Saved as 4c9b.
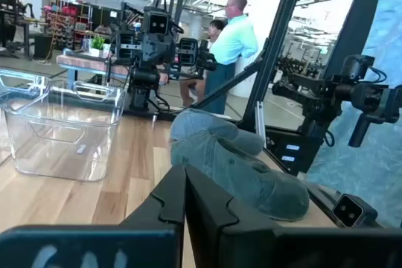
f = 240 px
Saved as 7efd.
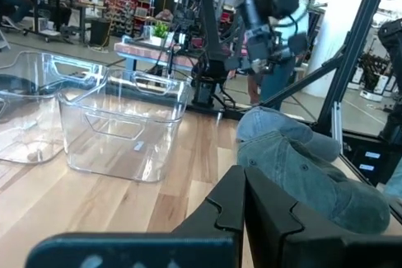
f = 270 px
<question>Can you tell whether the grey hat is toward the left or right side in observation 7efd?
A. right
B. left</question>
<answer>A. right</answer>
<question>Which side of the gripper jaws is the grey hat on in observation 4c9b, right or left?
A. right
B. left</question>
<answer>A. right</answer>
